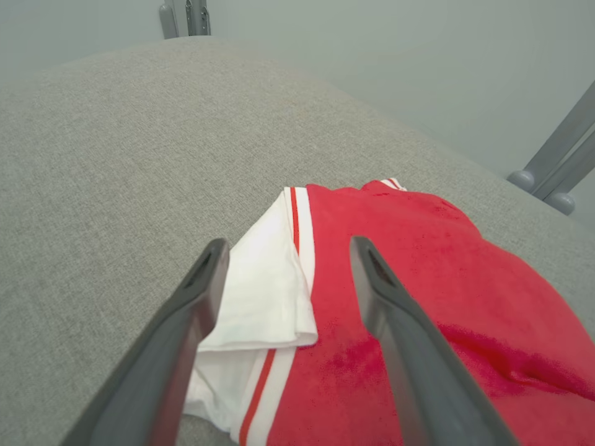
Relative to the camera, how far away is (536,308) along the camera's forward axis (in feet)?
0.469

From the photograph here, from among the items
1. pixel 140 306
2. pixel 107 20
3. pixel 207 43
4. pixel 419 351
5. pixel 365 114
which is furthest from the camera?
pixel 107 20

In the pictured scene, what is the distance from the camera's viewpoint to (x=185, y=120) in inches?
11.01

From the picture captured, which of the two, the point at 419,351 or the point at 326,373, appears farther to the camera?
the point at 326,373

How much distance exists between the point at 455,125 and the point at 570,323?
519 mm

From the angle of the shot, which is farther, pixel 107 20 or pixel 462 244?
pixel 107 20

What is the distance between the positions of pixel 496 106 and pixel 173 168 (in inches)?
20.97

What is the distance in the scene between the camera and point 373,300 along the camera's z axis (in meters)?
0.085

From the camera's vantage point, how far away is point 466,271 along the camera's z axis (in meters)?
0.158

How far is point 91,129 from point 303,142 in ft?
0.629

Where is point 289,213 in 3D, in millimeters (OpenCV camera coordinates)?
(-5, -6, 200)

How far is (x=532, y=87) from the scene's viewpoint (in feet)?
1.546

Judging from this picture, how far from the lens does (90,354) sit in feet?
0.486

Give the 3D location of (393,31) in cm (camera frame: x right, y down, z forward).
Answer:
(18.0, -35.7, 57.6)

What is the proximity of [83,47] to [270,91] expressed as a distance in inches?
30.46

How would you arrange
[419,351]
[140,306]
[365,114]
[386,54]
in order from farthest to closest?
[386,54], [365,114], [140,306], [419,351]

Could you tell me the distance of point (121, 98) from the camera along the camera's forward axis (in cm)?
29.8

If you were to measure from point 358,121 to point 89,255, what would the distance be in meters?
0.271

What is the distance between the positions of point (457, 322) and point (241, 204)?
0.484ft

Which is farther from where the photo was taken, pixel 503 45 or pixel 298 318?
pixel 503 45

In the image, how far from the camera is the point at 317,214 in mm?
203

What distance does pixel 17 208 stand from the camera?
201 millimetres

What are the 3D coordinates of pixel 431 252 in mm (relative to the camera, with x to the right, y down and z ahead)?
(72, 16, 170)
